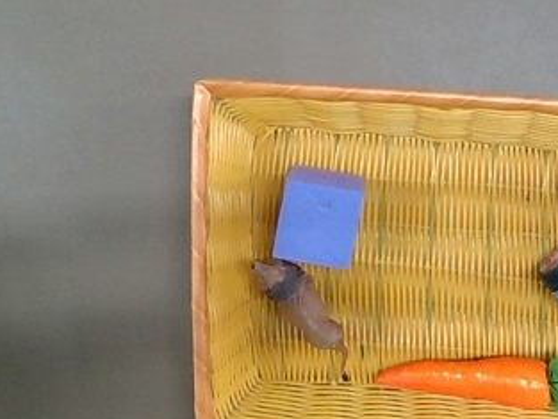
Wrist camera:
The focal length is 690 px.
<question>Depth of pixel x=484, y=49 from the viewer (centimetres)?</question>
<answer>From the lens, pixel x=484, y=49 is about 55.3 cm away.</answer>
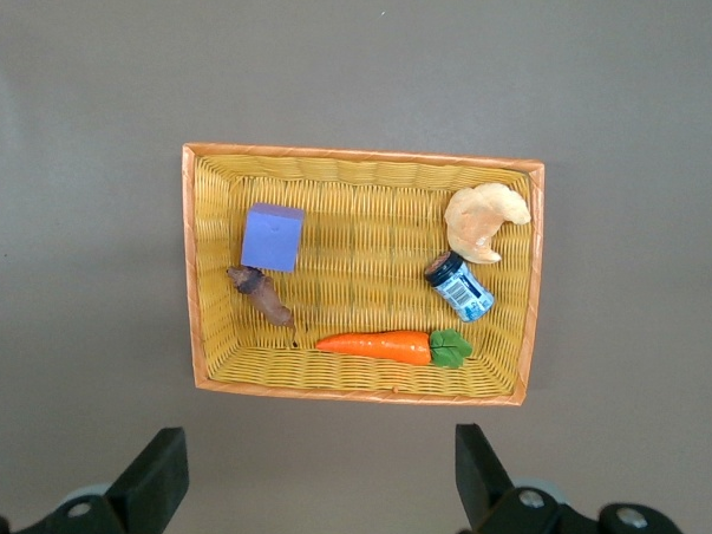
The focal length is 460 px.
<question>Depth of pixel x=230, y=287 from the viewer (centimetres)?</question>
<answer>From the lens, pixel x=230, y=287 is about 56.7 cm away.</answer>
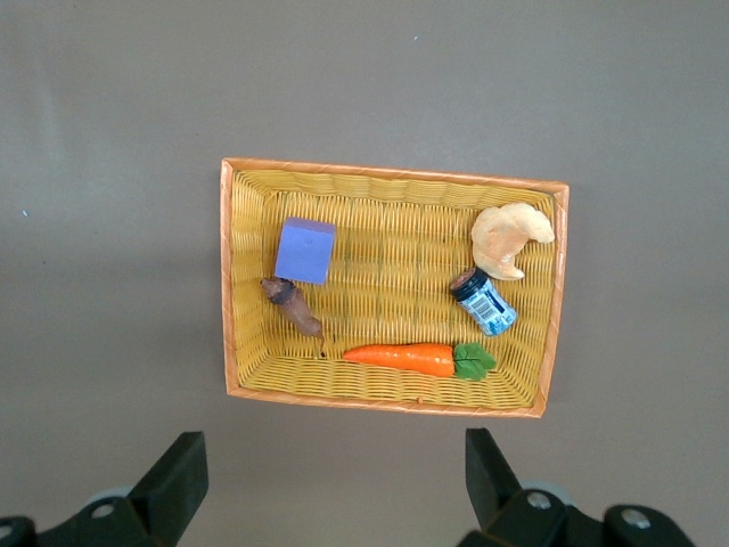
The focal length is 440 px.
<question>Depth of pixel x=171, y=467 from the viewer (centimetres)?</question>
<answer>From the lens, pixel x=171, y=467 is about 12.3 cm away.</answer>
